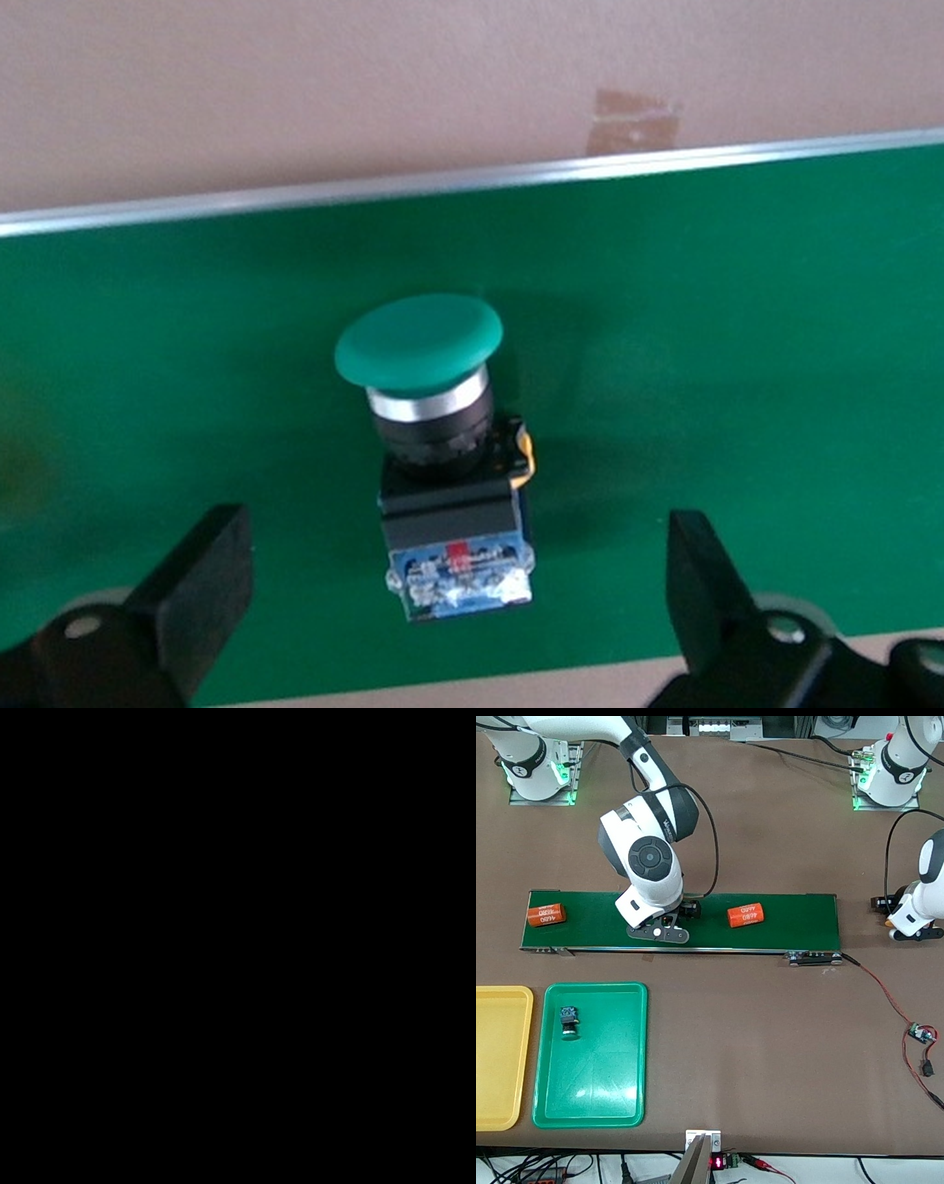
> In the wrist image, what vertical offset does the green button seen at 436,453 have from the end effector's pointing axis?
up 18 millimetres
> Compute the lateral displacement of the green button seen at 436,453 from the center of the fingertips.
left 6 millimetres
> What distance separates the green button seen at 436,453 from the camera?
162 millimetres
